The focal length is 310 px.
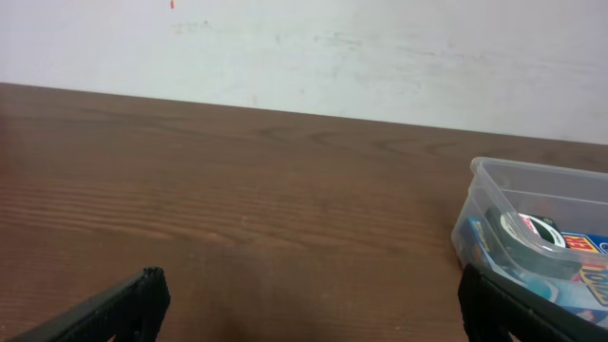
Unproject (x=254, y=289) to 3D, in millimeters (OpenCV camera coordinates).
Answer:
(-47, 104, 272)

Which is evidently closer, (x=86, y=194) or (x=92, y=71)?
(x=86, y=194)

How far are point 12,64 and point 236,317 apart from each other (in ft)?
2.12

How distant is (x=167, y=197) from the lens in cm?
36.0

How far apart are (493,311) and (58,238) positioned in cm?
35.8

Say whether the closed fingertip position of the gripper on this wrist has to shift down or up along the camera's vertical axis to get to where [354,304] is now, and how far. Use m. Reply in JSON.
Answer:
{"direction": "down", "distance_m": 0.083}

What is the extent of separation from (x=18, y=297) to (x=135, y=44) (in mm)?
443

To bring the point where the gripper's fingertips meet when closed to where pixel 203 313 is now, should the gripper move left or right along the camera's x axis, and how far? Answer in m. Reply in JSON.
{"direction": "left", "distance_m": 0.083}

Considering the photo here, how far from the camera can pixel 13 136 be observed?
42.8 cm

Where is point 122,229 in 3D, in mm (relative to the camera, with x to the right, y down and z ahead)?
(-188, 58, 311)

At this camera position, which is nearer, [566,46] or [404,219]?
[404,219]

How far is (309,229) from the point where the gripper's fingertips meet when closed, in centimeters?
24.8

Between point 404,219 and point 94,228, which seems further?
point 404,219

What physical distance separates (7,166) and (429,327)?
502mm

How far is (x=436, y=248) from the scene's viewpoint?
340 mm

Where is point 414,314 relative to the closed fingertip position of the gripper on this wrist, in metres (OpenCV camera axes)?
(0.095, 0.092, 0.173)

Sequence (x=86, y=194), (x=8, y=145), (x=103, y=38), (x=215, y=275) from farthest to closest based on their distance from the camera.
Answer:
(x=103, y=38) → (x=8, y=145) → (x=86, y=194) → (x=215, y=275)

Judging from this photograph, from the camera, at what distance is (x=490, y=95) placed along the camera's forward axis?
59.2 cm

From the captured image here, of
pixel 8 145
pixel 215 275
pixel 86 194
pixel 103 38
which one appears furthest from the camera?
pixel 103 38

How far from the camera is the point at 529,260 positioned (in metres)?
0.24

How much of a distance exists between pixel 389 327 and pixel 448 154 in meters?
0.36

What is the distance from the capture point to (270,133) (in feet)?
1.70

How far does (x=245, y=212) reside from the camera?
13.93 inches

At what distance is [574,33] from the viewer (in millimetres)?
535

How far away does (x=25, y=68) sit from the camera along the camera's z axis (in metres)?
0.56

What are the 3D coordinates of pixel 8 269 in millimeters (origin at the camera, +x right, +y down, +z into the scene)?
(-254, 83, 260)
